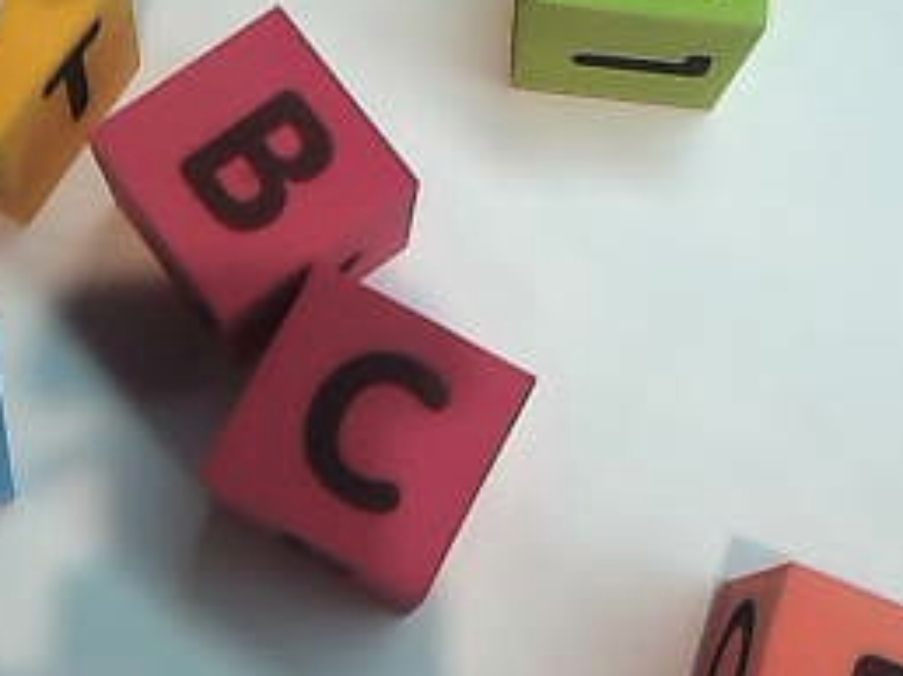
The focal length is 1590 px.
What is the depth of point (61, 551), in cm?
35.5
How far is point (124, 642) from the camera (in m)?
0.350
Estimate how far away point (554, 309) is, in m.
0.373
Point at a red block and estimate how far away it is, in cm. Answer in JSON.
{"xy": [369, 425], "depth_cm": 31.4}
